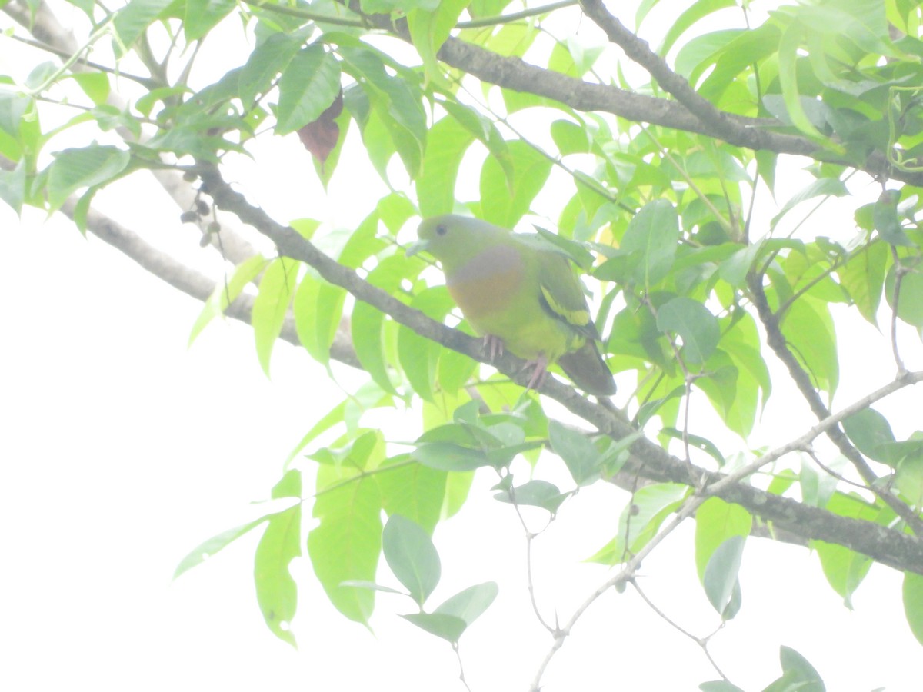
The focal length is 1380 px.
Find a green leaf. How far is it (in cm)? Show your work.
Position in the image: (278, 561)
Opposite edges: (273, 633), (290, 470)
Apparent size = sqrt((290 - 273)**2 + (633 - 470)**2) = 164 px
Real size ~ 14.3 cm
Depth = focal length * real size / apparent size = 1380 * 14.3 / 164 = 120.3 cm
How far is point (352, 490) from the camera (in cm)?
119.5
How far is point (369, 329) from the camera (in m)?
1.18
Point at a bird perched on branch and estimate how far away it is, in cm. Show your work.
Position in the image: (518, 297)
Opposite edges: (431, 217), (614, 387)
Apparent size = sqrt((614 - 431)**2 + (387 - 217)**2) = 250 px
Real size ~ 26.5 cm
Depth = focal length * real size / apparent size = 1380 * 26.5 / 250 = 146.3 cm
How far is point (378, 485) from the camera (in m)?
1.19
